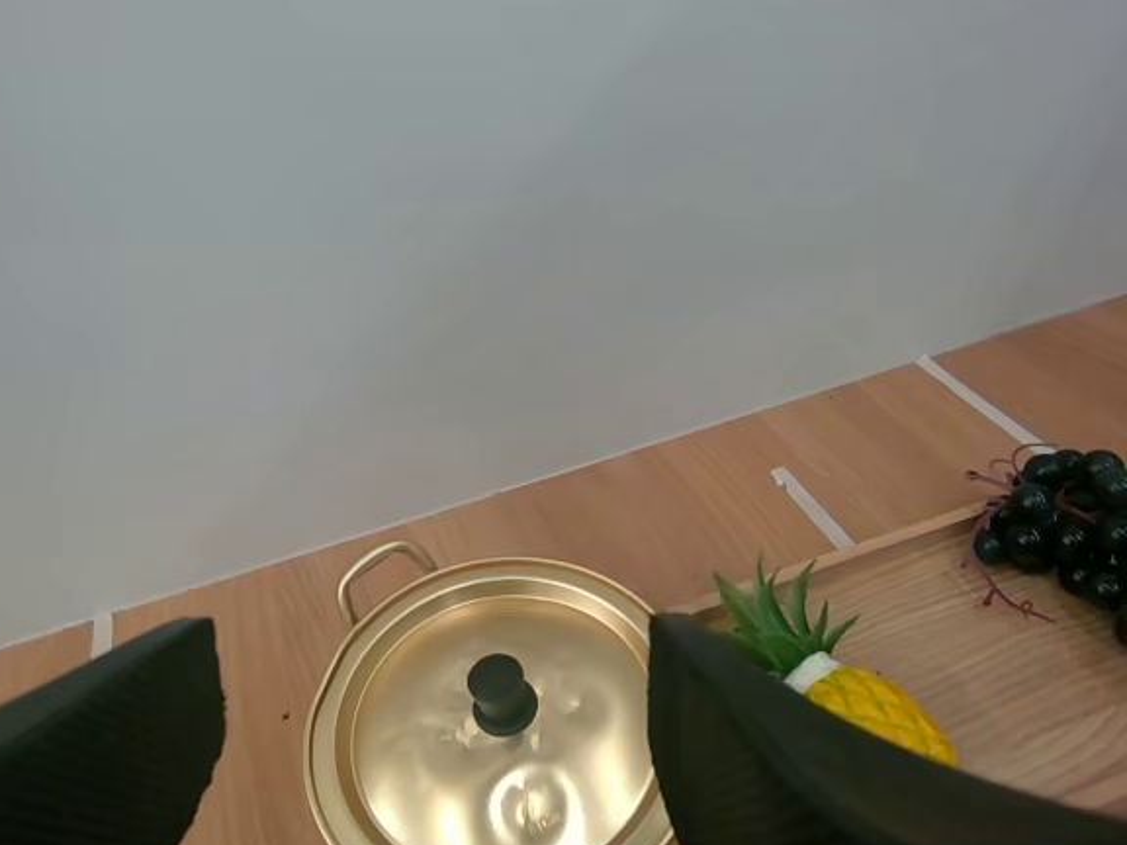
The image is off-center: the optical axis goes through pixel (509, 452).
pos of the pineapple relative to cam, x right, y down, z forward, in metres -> (0.120, 0.084, 0.338)
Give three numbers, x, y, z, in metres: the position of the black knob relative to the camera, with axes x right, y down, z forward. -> (-0.002, 0.093, 0.289)
